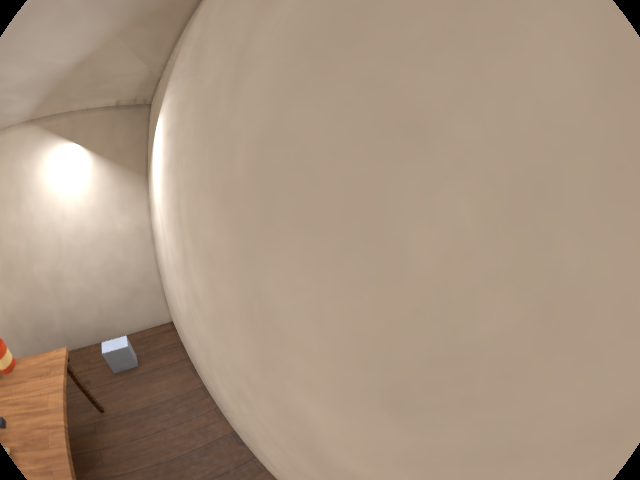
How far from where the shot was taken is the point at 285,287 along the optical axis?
0.26 metres

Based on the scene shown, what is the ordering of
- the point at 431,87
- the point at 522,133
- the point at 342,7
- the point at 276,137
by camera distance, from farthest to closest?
the point at 276,137 → the point at 342,7 → the point at 431,87 → the point at 522,133

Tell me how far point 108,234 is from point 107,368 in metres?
1.42

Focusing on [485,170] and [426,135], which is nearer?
[485,170]

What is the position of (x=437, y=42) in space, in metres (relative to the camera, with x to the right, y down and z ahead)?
(0.076, -0.127, 0.094)

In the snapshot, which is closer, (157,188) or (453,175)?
(453,175)

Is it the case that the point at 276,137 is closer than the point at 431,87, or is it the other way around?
the point at 431,87

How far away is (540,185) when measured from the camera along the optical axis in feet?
0.26

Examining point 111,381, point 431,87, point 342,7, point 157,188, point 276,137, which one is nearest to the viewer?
point 431,87

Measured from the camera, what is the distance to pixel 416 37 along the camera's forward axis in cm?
10.1

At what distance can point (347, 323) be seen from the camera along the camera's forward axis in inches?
7.76

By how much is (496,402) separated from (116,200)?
8.702ft

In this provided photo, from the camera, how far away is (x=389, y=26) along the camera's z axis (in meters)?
0.11

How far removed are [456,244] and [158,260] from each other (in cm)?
250.9

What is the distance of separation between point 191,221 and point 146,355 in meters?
2.33

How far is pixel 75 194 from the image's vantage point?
1231 millimetres

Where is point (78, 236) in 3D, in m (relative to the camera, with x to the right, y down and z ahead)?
(-2.374, -0.034, 1.337)

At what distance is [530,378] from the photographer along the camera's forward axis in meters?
0.09

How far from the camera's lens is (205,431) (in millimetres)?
1183

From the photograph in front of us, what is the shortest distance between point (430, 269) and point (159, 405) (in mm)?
2331

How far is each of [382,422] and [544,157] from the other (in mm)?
271

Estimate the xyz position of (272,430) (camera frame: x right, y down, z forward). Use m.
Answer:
(-0.134, 0.538, 0.477)

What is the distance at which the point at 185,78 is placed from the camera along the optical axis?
0.49 meters
